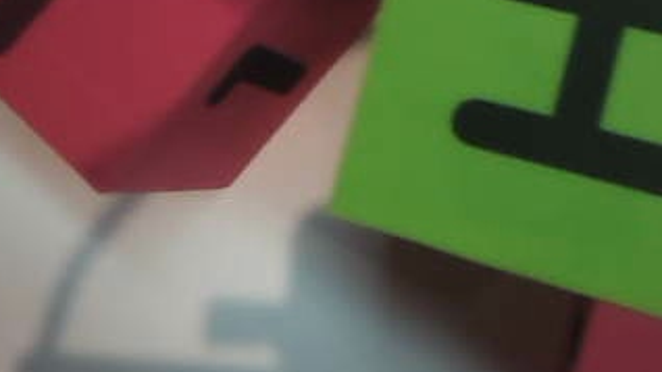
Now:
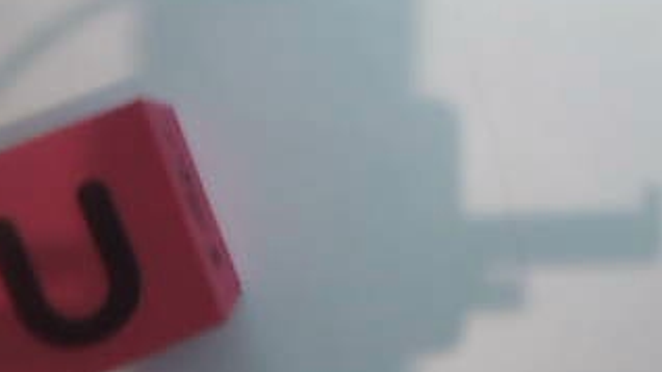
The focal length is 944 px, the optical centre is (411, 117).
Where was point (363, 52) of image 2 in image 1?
out of view
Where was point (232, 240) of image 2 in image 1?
out of view
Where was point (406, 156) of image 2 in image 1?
out of view
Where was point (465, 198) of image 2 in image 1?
out of view
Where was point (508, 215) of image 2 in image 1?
out of view
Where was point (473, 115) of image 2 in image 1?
out of view
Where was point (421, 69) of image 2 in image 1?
out of view
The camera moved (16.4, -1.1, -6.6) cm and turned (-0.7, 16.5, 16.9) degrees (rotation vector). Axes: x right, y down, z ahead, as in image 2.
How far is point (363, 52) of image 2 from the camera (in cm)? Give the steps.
Match in image 1: out of view, so can't triangulate
Depth by eye ≈ 25.7 cm
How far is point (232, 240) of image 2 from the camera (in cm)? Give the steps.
Match in image 1: out of view, so can't triangulate
Depth by eye ≈ 25.1 cm
